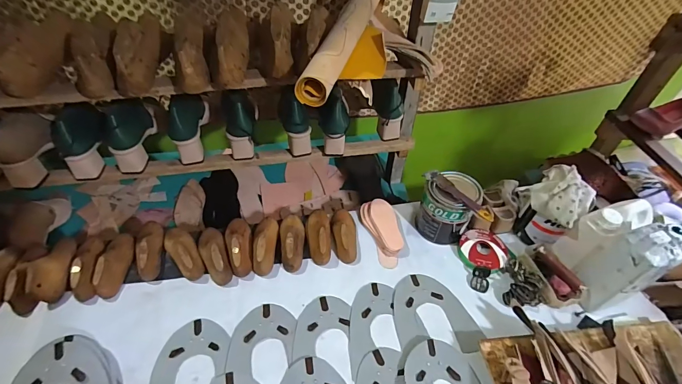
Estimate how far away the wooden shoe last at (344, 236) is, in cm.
73.8
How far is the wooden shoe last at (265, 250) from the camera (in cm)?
71.1
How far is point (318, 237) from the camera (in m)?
0.703
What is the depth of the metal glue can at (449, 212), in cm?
73.4
